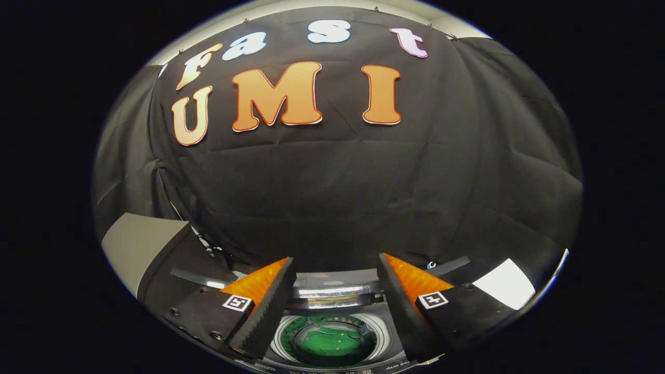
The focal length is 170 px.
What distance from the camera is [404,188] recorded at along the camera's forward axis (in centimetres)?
73.2

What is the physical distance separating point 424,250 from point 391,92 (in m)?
1.02

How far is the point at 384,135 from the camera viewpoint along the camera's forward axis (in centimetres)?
62.2

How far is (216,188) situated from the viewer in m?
0.71

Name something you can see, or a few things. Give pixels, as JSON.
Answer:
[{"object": "lid", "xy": [332, 292]}, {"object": "washing machine", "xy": [332, 363]}]

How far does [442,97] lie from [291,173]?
2.568 feet

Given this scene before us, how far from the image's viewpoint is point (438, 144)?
2.065 feet

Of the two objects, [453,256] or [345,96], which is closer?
[345,96]

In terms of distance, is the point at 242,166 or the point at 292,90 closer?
the point at 292,90

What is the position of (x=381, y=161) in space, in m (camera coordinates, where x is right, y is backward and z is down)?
(0.183, -0.672, -0.152)

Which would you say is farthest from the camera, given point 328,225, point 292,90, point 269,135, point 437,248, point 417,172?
point 437,248

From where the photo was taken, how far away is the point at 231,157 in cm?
63.6

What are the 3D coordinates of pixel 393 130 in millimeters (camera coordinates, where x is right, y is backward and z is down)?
(226, -611, -294)

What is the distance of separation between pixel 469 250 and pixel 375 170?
853 mm

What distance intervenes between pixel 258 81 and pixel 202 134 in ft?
1.25

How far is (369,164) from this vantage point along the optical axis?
677mm

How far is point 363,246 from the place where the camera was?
34.98 inches

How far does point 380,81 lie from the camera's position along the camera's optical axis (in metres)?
0.51
